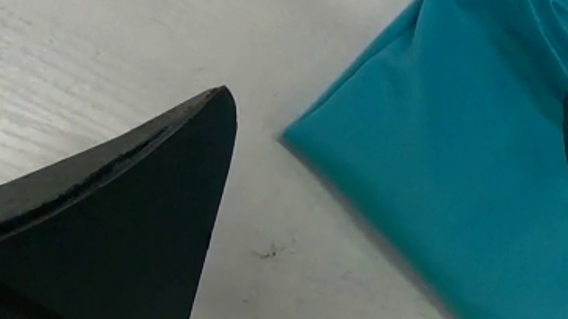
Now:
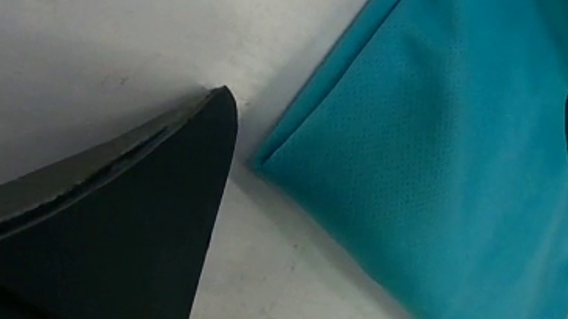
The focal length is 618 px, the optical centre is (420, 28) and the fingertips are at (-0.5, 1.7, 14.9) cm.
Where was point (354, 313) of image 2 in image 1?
[365, 259]
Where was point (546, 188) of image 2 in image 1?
[532, 192]
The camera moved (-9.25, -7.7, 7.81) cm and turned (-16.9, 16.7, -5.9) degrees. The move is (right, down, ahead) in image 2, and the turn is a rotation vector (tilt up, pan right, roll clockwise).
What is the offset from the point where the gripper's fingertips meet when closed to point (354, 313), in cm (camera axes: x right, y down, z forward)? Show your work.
Same point in image 1: (365, 259)
Lens distortion: small
Corrected for the turn = (365, 259) rotated by (16.9, -16.7, 5.9) degrees = (167, 59)
Shift in y = 59 − 313 = -254 px
Pixels from centre = 59 − 28 = 31 px
Depth = (focal length × move down − pixels from centre × move ahead) / shift = (618 × (-7.7) − 31 × 7.81) / (-254) = (-4758.6 − 242.11) / (-254) = -5000.71 / (-254) = 19.7 cm
Right of the camera = (x − centre x) × depth / focal length = (354 − 420) × 19.7 / 618 = -2.1 cm
Down from the camera = (y − centre y) × depth / focal length = (313 − 28) × 19.7 / 618 = 9.1 cm
From the fingertips = (right, down, depth) − fingertips = (-2.1, 9.1, 19.7) − (-0.5, 1.7, 14.9) = (-1.6, 7.4, 4.8) cm
Between the fingers? no
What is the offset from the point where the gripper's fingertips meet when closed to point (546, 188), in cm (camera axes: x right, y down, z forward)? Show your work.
Same point in image 1: (532, 192)
Lens distortion: small
Corrected for the turn = (532, 192) rotated by (16.9, -16.7, 5.9) degrees = (341, 6)
Shift in x = 341 − 546 = -205 px
Pixels from centre = 341 − 420 = -79 px
Depth = (focal length × move right − pixels from centre × move ahead) / shift = (618 × (-9.25) − (-79) × 7.81) / (-205) = (-5716.5 − (-616.99)) / (-205) = -5099.51 / (-205) = 24.9 cm
Right of the camera = (x − centre x) × depth / focal length = (546 − 420) × 24.9 / 618 = 5.1 cm
Down from the camera = (y − centre y) × depth / focal length = (188 − 28) × 24.9 / 618 = 6.4 cm
From the fingertips = (right, down, depth) − fingertips = (5.1, 6.4, 24.9) − (-0.5, 1.7, 14.9) = (5.6, 4.7, 10.0) cm
Between the fingers? no
